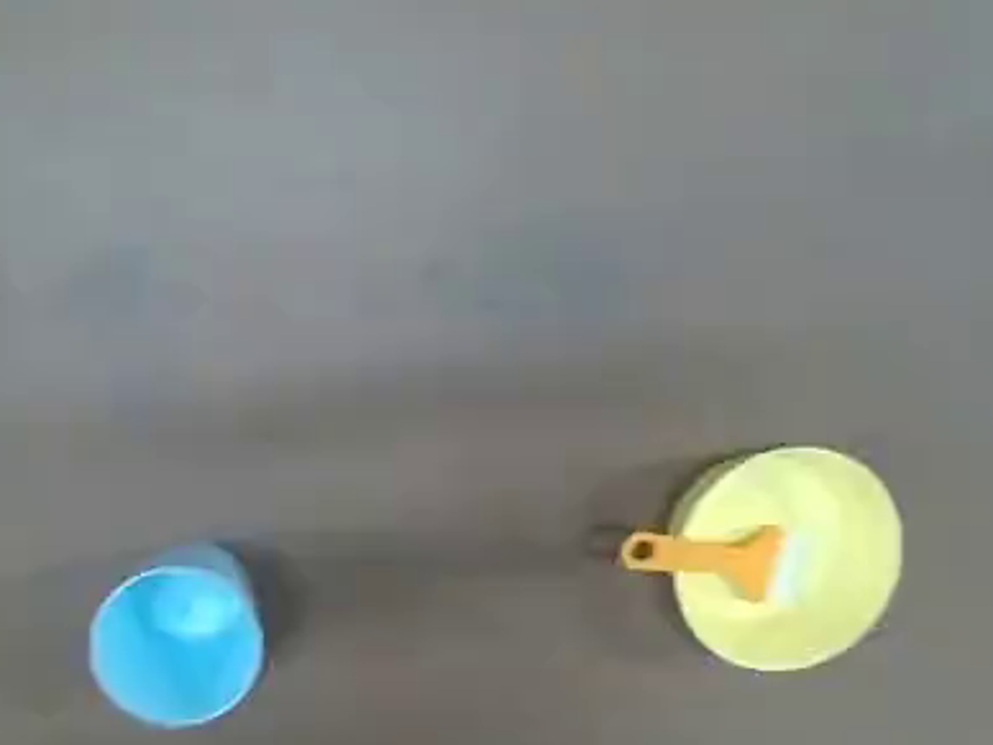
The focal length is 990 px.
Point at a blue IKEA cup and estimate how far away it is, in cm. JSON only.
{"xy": [177, 638], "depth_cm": 52.3}
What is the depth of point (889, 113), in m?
0.499
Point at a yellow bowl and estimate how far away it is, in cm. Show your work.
Pixel: (825, 497)
Edges: (786, 449), (786, 669)
Size in pixels = 669 - 449 = 220 px
True size ≈ 11.6 cm
Distance from the camera = focal length × true size / size in pixels = 990 × 11.6 / 220 = 52.2 cm
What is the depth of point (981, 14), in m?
0.491
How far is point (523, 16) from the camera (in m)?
0.477
